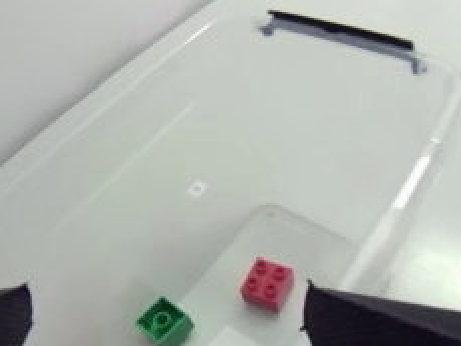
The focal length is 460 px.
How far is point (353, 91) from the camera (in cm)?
27.9
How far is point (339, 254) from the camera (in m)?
0.355
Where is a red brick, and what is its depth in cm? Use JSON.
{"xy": [270, 280], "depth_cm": 33.4}
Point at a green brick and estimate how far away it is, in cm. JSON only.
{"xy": [166, 324], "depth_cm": 33.3}
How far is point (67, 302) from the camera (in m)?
0.294
